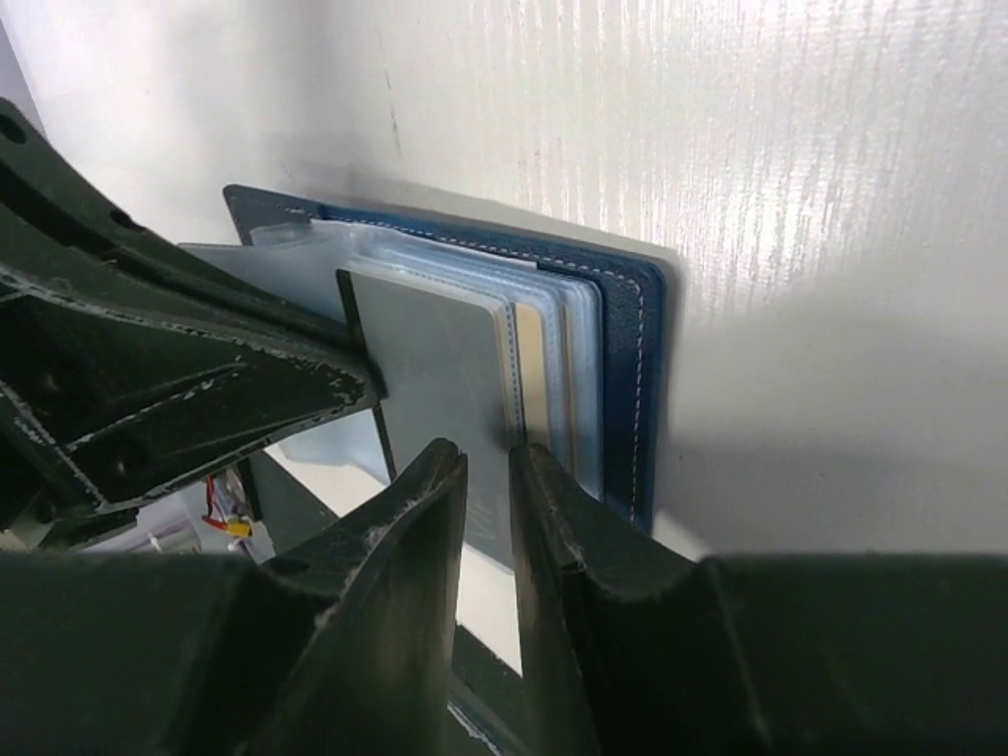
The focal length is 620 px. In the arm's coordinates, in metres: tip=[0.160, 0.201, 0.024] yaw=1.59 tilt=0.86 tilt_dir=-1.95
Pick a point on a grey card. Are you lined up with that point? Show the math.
Grey card: at (438, 342)
Spot straight below the gripper: (514, 436)
Error right in the image ≈ -0.025 m
Error up in the image ≈ 0.016 m
Image right, in the arm's axes = (cos(yaw), sin(yaw)) = (cos(1.59), sin(1.59)) = (-0.019, 1.000)
Image up, in the arm's axes = (-sin(yaw), cos(yaw)) = (-1.000, -0.019)
Move = error right · image right + error up · image up = -0.025 · (-0.019, 1.000) + 0.016 · (-1.000, -0.019) = (-0.016, -0.025) m
Target = tip + move = (0.160, 0.201) + (-0.016, -0.025) = (0.144, 0.176) m
Distance to move = √((-0.016)² + (-0.025)²) = 0.030 m
Lined up (within 0.02 m)? 0.030 ≥ 0.02, so no
